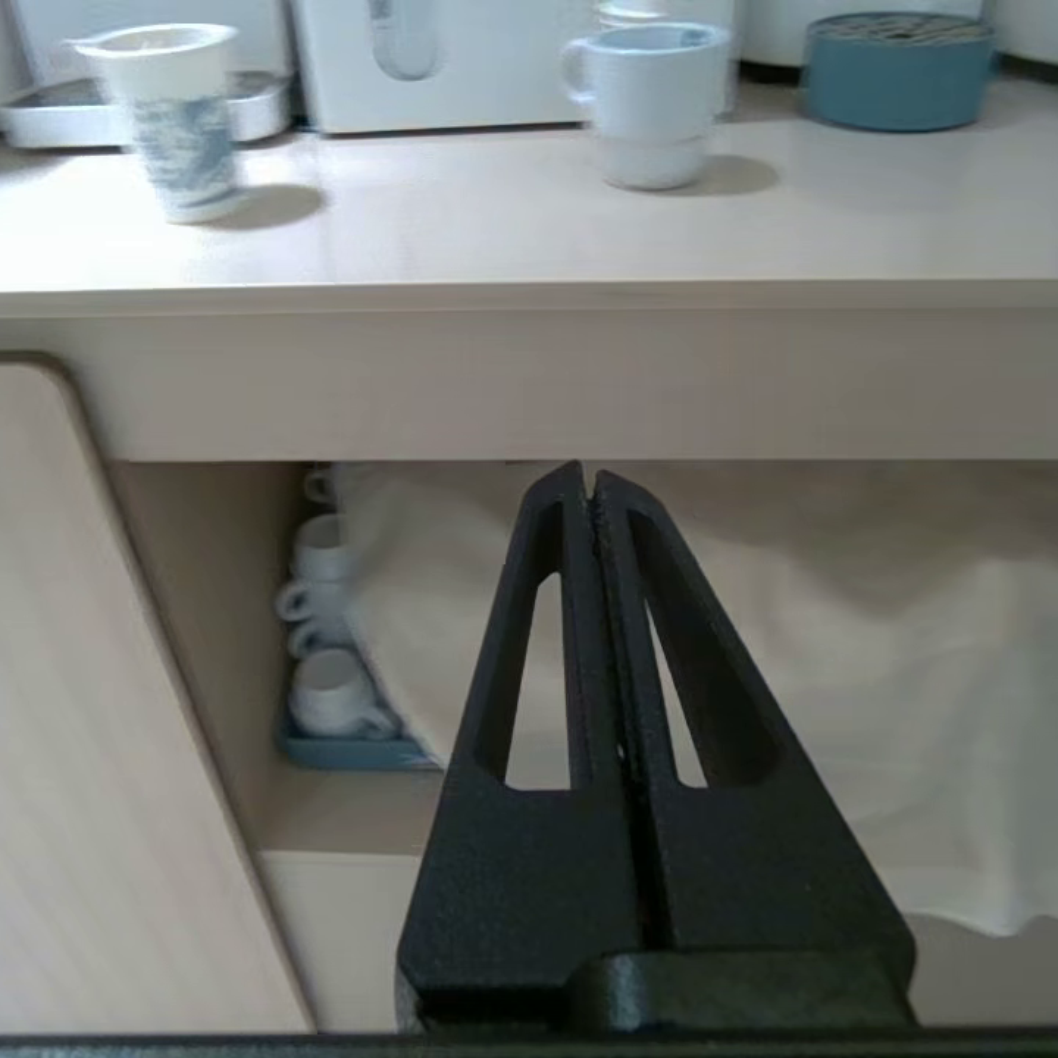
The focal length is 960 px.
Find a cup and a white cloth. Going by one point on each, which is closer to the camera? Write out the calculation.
Cup: at (645, 71), depth: about 49.8 cm
White cloth: at (985, 607), depth: about 69.7 cm
Compare the depths: 49.8 < 69.7
Closer to the camera: cup
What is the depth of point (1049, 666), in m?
0.70
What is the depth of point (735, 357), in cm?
47.2
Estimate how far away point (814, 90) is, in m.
0.63
